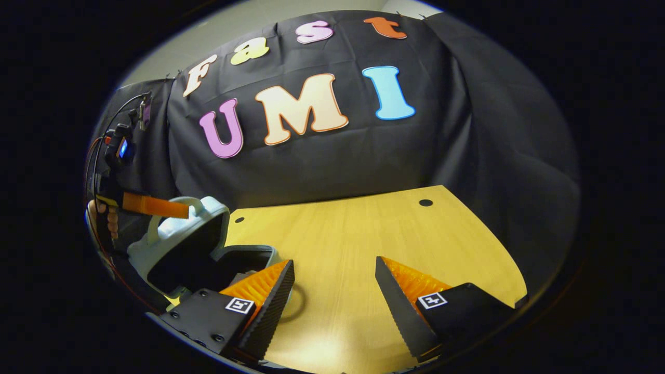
| the spot at pixel [310, 235] depth estimate | 0.55 m |
| more distant: the spot at pixel [293, 116] or the spot at pixel [420, 278] | The spot at pixel [293, 116] |
| deeper object, the spot at pixel [390, 85] vs the spot at pixel [238, 152] | The spot at pixel [238, 152] |
| depth to the spot at pixel [461, 146] | 0.59 m |
| the spot at pixel [310, 235] distance from the spot at pixel [420, 278] | 0.49 m |
| the spot at pixel [319, 139] distance from lens | 0.67 m |
| line length the spot at pixel [461, 146] to the spot at pixel [319, 139] | 0.68 m |
